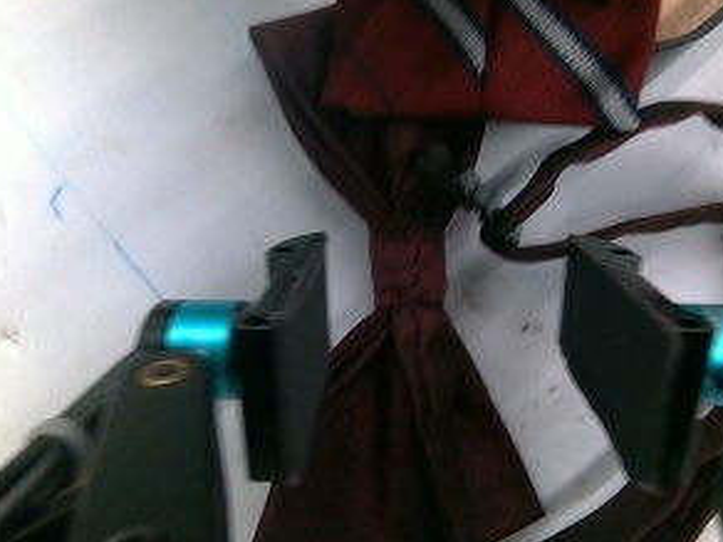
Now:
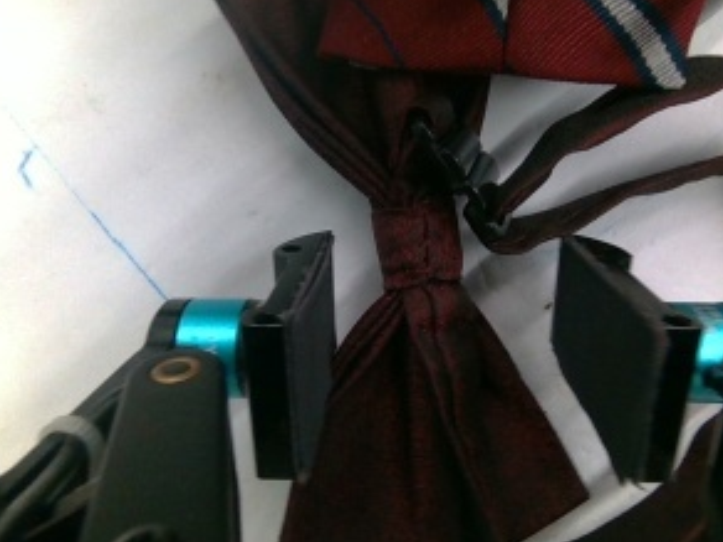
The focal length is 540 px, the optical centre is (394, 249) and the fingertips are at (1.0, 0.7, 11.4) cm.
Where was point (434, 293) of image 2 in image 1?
[420, 312]
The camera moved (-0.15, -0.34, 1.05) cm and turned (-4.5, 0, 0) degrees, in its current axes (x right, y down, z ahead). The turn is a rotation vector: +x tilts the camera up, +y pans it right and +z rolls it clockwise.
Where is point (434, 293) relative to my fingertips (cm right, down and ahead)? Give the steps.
Same point in image 1: (420, 312)
Lens distortion: small
With the camera's turn undone = (420, 312) rotated by (4.5, 0, 0) degrees = (420, 269)
Shift in y = 269 - 293 = -24 px
Pixels from centre = 269 - 249 = 20 px
Depth = (focal length · move down - pixels from centre · move ahead) / shift = (540 · (-0.34) - 20 · 1.05) / (-24) = (-183.6 - 21) / (-24) = -204.6 / (-24) = 8.5 cm
Right of the camera = (x - centre x) · depth / focal length = (434 - 394) · 8.5 / 540 = 0.6 cm
Down from the camera = (y - centre y) · depth / focal length = (293 - 249) · 8.5 / 540 = 0.7 cm
Offset = (right, down, depth) - fingertips = (0.6, 0.7, 8.5) - (1.0, 0.7, 11.4) = (-0.4, 0.0, -2.9) cm
Would the fingertips close on that exact spot? maybe
